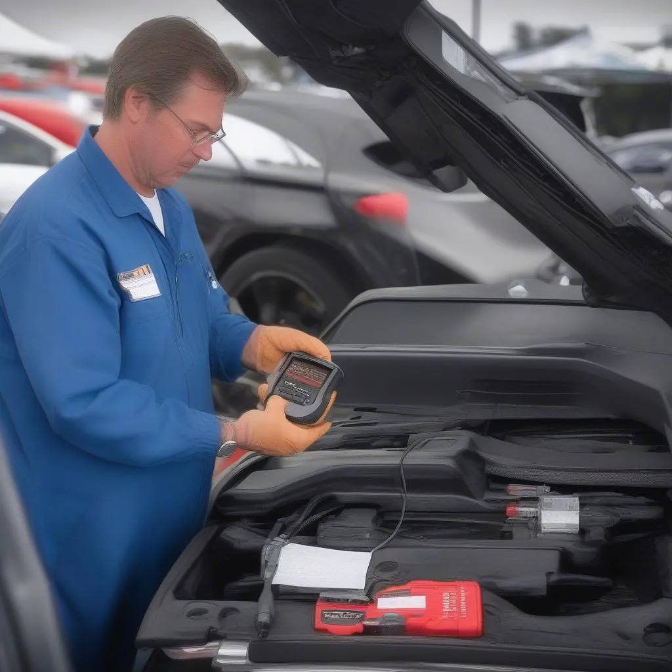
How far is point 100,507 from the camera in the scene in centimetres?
159

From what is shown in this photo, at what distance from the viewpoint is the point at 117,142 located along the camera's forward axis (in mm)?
1596

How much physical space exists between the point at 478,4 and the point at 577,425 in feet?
31.8

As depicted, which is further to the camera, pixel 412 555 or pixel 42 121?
pixel 42 121

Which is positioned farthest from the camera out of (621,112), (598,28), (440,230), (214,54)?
(621,112)

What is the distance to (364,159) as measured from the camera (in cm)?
429

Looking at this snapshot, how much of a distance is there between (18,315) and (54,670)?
61cm

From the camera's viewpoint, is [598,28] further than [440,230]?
Yes

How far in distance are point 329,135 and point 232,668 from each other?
11.2 feet

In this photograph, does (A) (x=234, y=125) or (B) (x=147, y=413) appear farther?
(A) (x=234, y=125)

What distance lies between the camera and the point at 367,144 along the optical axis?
429 centimetres

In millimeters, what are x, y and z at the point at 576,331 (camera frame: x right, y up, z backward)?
(627, 13, -2271)

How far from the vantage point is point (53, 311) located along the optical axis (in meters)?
1.42

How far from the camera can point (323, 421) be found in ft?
5.78

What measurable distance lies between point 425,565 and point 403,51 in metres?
0.95

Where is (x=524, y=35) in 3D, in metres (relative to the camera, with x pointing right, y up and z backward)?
(2.95, 4.70, -13.66)

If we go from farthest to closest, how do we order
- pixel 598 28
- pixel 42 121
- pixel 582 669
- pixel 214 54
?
1. pixel 598 28
2. pixel 42 121
3. pixel 214 54
4. pixel 582 669

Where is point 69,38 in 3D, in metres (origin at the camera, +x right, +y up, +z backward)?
(-2.77, 3.09, -9.05)

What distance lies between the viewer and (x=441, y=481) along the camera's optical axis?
5.90 feet

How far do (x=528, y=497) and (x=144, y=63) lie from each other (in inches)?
45.1

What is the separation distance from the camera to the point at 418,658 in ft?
4.32

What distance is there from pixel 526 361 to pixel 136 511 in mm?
1013

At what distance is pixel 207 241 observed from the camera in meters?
4.56
